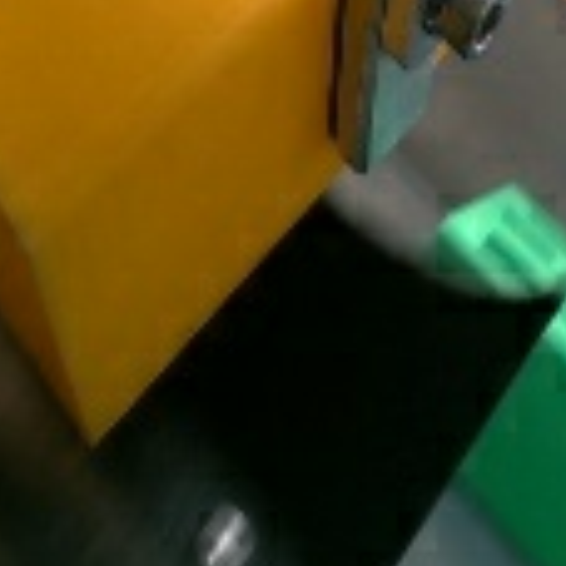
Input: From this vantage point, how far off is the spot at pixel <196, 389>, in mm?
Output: 177 millimetres
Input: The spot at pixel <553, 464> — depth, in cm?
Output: 25.1 centimetres
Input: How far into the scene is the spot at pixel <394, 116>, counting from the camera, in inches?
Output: 5.3 inches
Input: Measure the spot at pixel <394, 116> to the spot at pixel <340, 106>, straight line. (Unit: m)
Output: 0.010 metres
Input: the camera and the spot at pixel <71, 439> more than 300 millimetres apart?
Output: no
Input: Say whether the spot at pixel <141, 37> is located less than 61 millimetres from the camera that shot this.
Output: no
